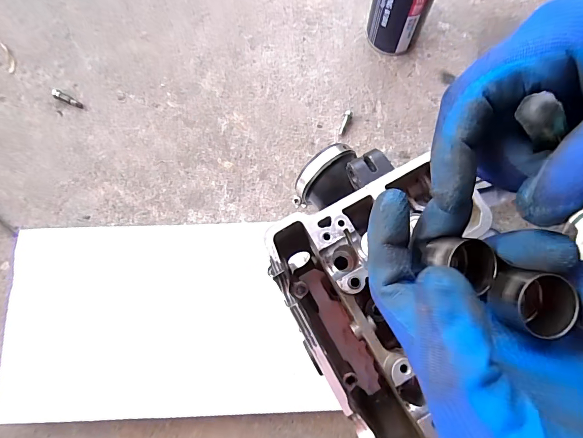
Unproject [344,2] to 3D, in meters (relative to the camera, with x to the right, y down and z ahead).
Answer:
(0.062, -0.253, 0.423)

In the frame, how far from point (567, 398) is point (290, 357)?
23.3 cm

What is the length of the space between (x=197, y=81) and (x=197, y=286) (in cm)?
22.7

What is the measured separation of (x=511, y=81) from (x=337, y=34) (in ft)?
1.043

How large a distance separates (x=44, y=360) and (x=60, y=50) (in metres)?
0.329

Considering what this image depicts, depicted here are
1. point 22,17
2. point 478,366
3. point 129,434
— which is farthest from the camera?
point 22,17

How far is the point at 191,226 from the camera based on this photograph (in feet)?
1.154

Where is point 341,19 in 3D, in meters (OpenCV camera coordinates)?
(0.058, -0.231, 0.418)

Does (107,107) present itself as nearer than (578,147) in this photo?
No

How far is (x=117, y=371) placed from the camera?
324mm

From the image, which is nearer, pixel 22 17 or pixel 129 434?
pixel 129 434

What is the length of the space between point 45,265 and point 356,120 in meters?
0.341

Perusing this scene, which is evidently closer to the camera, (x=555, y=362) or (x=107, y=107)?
(x=555, y=362)

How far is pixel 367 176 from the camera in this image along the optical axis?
0.261 meters

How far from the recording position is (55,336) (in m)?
0.329

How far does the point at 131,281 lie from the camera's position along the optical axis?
1.132 ft

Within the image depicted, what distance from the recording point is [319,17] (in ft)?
1.375

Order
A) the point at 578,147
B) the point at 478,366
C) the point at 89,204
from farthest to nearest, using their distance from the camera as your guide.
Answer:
the point at 89,204
the point at 578,147
the point at 478,366

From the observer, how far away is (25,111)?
391mm

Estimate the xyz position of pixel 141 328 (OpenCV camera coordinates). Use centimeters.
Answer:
(-14.0, 10.2, 33.7)

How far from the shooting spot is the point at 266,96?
1.314ft

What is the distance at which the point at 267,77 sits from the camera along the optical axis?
0.405 m

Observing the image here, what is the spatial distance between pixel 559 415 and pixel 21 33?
1.838 ft
